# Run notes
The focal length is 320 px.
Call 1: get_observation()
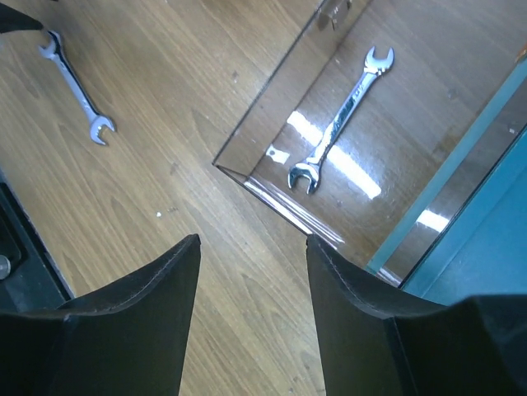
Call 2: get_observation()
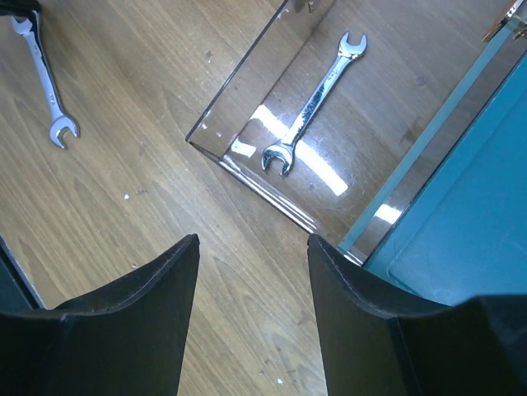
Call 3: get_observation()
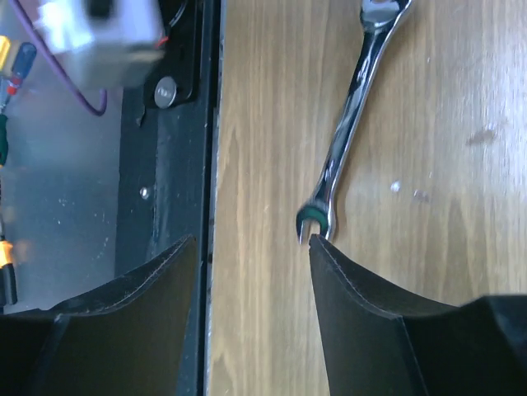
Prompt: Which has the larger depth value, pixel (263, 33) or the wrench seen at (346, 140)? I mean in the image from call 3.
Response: pixel (263, 33)

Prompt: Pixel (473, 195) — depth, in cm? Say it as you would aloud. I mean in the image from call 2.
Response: thirteen centimetres

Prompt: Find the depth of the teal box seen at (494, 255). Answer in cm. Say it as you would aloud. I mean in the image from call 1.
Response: twelve centimetres

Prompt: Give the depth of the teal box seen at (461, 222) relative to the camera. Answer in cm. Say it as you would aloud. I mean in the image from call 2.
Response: thirteen centimetres

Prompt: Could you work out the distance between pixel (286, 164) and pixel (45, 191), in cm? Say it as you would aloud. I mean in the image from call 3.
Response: thirty-eight centimetres

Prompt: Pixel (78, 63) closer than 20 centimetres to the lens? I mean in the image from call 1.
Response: nope

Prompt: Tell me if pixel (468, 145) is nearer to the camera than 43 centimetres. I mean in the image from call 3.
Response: yep

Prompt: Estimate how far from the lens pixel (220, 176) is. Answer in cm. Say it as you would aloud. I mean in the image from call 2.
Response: thirty-one centimetres

